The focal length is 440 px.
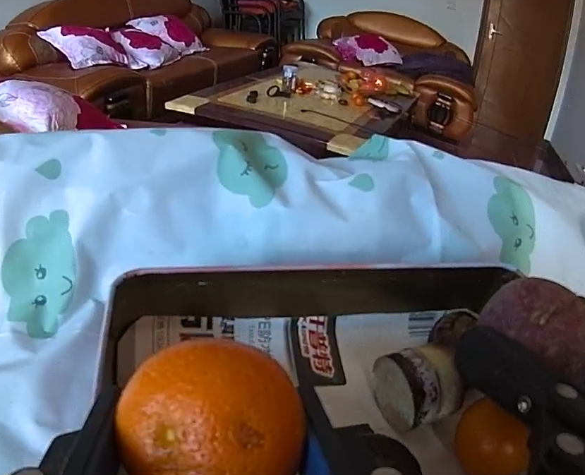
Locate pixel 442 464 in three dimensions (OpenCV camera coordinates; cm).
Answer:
(6.7, 9.0, 15.5)

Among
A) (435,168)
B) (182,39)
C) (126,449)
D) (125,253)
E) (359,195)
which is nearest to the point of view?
(126,449)

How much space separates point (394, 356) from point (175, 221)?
123 millimetres

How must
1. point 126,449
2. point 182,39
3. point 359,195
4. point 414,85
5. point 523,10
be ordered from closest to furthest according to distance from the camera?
point 126,449 → point 359,195 → point 182,39 → point 414,85 → point 523,10

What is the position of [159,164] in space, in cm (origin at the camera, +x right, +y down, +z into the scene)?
(-6.8, -3.9, 21.5)

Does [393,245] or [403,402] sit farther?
[393,245]

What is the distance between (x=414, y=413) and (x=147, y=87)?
2218mm

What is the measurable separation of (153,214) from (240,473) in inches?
6.07

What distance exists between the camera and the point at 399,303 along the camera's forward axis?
21.0cm

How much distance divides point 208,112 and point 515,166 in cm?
278.5

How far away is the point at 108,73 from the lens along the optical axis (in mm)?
1846

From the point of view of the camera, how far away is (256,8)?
354.3 cm

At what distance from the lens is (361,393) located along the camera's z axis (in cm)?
18.3

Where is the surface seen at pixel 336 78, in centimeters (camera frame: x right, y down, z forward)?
(24.3, -78.3, 204.0)

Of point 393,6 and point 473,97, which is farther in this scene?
point 393,6

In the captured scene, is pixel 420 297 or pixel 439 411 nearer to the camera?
pixel 439 411

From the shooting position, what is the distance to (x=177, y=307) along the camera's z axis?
0.179m

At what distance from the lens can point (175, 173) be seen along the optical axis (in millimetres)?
216

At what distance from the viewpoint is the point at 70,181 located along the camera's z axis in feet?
0.668

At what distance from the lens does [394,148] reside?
0.270 m

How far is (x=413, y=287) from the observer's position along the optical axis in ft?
0.669

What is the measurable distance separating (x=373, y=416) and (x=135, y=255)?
13.6 cm

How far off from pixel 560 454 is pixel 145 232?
0.195 m
